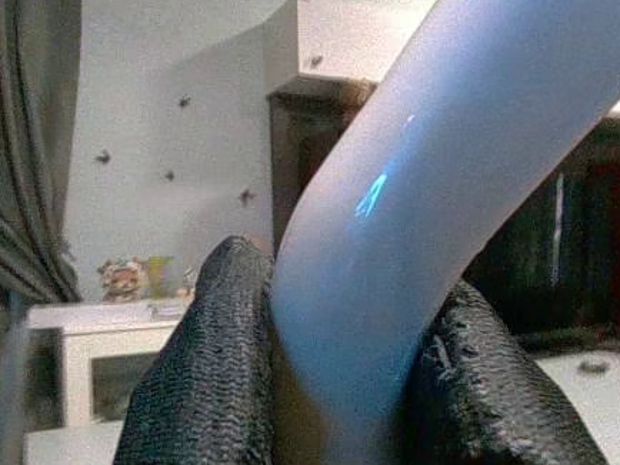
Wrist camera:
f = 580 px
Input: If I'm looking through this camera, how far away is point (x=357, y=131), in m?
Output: 0.074 m.
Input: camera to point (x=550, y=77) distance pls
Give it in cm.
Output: 6.6 cm.
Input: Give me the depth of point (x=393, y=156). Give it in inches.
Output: 2.7 in.
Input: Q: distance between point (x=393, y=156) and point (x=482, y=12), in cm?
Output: 1.9 cm.
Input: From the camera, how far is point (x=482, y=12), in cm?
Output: 6.8 cm.
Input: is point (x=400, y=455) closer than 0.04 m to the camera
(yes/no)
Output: No.
